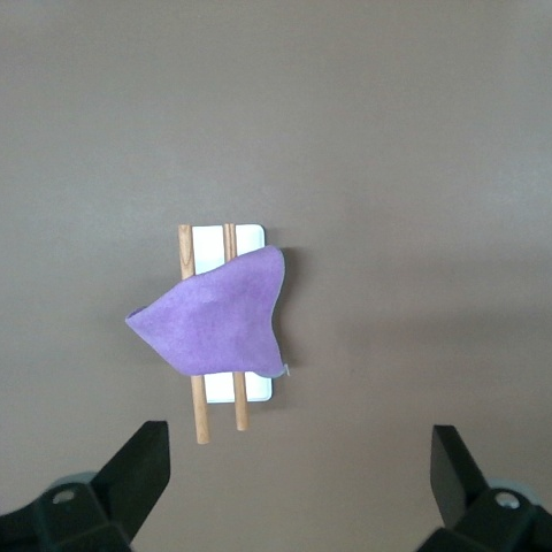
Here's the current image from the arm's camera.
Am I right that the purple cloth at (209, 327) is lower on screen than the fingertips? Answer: no
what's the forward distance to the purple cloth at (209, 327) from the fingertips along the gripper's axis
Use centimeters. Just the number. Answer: 31.2
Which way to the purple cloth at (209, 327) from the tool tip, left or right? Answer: left
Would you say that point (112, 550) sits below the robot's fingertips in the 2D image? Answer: yes
